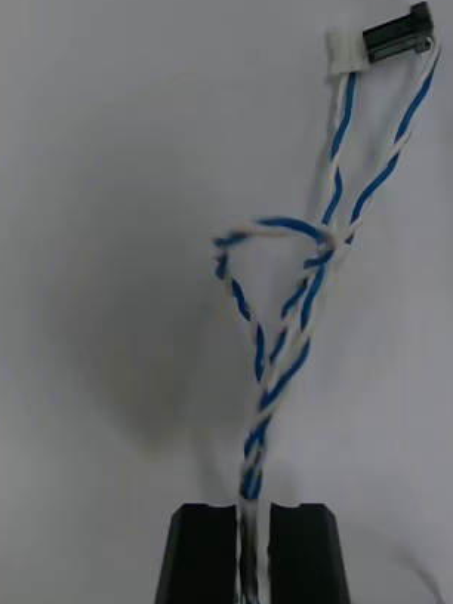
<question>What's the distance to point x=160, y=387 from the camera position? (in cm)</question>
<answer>11.8 cm</answer>
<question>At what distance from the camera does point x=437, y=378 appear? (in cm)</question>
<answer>11.9 cm</answer>
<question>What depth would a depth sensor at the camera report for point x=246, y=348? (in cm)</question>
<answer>11.5 cm</answer>
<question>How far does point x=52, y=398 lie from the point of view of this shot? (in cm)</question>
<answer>11.9 cm</answer>
